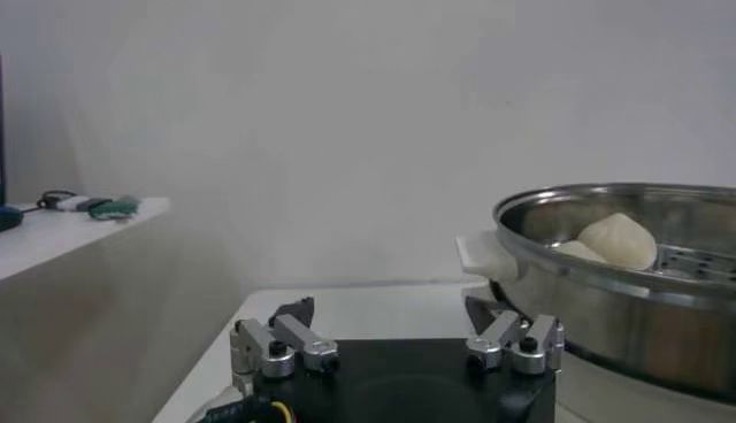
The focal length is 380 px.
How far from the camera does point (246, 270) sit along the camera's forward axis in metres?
0.746

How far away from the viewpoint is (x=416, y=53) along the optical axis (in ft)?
2.053

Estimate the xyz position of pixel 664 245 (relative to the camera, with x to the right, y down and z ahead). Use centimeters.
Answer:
(34.0, 3.5, 43.4)

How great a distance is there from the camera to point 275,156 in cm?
68.6

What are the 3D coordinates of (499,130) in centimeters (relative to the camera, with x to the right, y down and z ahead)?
(22.1, -14.6, 65.0)

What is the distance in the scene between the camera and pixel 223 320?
77.6 cm

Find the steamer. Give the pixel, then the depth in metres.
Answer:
(611, 299), 0.239 metres

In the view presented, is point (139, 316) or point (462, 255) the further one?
point (139, 316)

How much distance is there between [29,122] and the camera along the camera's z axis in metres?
0.696

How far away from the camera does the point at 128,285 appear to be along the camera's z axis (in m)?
0.764

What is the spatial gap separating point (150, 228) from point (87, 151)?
0.180 meters

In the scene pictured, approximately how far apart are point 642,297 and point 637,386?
0.062 metres

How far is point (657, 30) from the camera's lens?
0.595 metres

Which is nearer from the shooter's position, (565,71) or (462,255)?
(462,255)

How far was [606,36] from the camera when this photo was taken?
601 millimetres

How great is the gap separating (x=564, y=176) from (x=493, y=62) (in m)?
0.234

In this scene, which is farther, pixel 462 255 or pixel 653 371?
pixel 462 255

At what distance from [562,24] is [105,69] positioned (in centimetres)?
78.4
